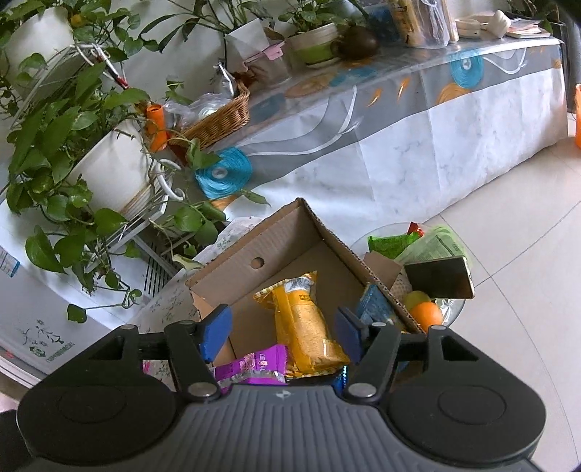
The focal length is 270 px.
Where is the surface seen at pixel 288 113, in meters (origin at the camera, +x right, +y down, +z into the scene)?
(0.011, -0.243, 0.446)

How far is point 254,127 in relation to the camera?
0.470 metres

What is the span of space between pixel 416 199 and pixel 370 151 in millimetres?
202

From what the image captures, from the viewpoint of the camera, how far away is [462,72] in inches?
15.39

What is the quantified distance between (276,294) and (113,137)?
1.213 ft

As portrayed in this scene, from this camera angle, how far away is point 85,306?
1.493ft

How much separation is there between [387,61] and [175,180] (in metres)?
0.505

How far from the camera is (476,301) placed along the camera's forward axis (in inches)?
18.88

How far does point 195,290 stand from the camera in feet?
1.152

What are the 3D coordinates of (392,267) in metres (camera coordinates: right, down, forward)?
(0.217, 0.038, 0.502)

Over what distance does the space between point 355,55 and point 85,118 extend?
0.585 metres

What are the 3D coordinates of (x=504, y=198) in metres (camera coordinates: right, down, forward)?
(0.639, -0.143, 0.573)

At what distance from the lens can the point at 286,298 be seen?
0.949 feet

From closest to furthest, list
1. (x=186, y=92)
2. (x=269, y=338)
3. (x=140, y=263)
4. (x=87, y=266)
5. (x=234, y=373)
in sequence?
1. (x=234, y=373)
2. (x=269, y=338)
3. (x=87, y=266)
4. (x=186, y=92)
5. (x=140, y=263)

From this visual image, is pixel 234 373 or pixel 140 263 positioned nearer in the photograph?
pixel 234 373

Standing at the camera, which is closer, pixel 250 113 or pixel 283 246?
pixel 283 246

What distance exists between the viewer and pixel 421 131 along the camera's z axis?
0.486 m

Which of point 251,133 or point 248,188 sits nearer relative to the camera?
point 251,133

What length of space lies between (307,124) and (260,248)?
247 mm

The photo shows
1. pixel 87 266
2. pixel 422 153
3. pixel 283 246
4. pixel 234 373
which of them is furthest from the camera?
pixel 422 153

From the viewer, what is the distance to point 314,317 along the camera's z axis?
10.81 inches

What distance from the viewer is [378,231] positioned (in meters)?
0.627

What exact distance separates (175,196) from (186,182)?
55 mm
